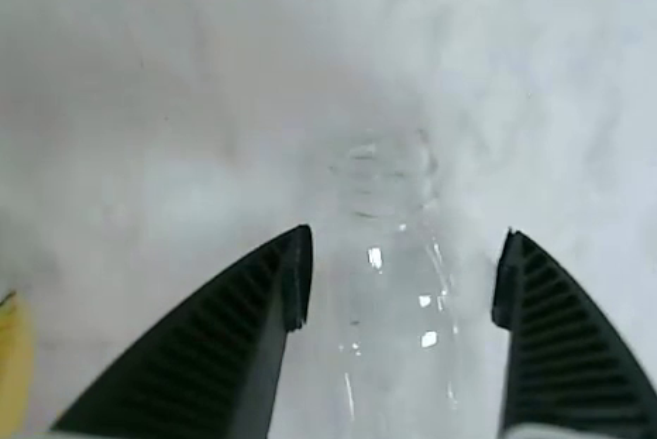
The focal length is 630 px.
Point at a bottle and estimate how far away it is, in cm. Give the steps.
Location: (388, 285)
Opposite edges: (327, 331), (456, 325)
Size in the image = sqrt((456 - 327)**2 + (331 - 325)**2) = 129 px
Actual size ~ 3.2 cm
Depth = focal length * actual size / size in the image = 630 * 3.2 / 129 = 15.6 cm
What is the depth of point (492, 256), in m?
0.147
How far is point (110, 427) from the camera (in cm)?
8.2
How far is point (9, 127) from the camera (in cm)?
14.0
